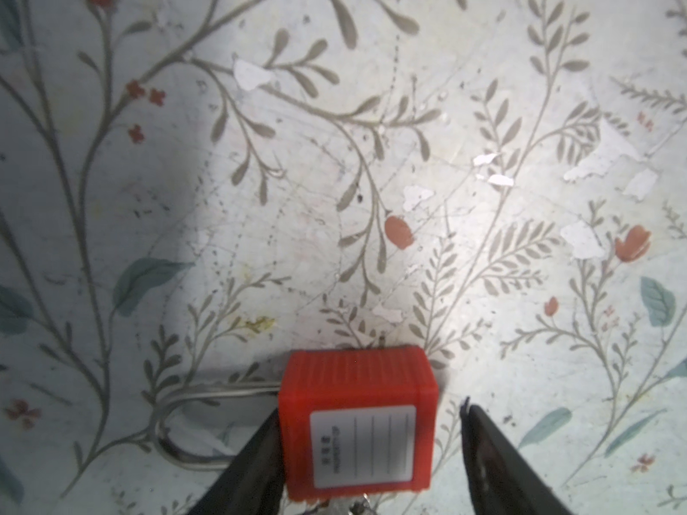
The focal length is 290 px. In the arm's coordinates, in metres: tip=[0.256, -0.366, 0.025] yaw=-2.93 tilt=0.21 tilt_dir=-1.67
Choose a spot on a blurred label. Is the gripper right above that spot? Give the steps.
Blurred label: pixel (363, 445)
Spot straight below the gripper: (373, 425)
Error right in the image ≈ -0.003 m
Error up in the image ≈ 0.003 m
Image right, in the arm's axes = (cos(yaw), sin(yaw)) = (cos(-2.93), sin(-2.93)) = (-0.978, -0.210)
Image up, in the arm's axes = (-sin(yaw), cos(yaw)) = (0.210, -0.978)
Move = error right × image right + error up × image up = -0.003 × (-0.978, -0.210) + 0.003 × (0.210, -0.978) = (0.004, -0.002) m
Goal = tip + move = (0.256, -0.366) + (0.004, -0.002) = (0.260, -0.368) m
Length of the move = √(0.004² + (-0.002)²) = 0.004 m
Lined up (within 0.02 m)? 0.004 < 0.02, so yes
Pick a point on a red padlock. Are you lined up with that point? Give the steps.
Red padlock: pixel (355, 383)
Spot straight below the gripper: (373, 425)
Error right in the image ≈ -0.005 m
Error up in the image ≈ 0.019 m
Image right, in the arm's axes = (cos(yaw), sin(yaw)) = (cos(-2.93), sin(-2.93)) = (-0.978, -0.210)
Image up, in the arm's axes = (-sin(yaw), cos(yaw)) = (0.210, -0.978)
Move = error right × image right + error up × image up = -0.005 × (-0.978, -0.210) + 0.019 × (0.210, -0.978) = (0.009, -0.018) m
Goal = tip + move = (0.256, -0.366) + (0.009, -0.018) = (0.265, -0.384) m
Length of the move = √(0.009² + (-0.018)²) = 0.02012 m
Lined up (within 0.02 m)? 0.02012 ≥ 0.02, so no
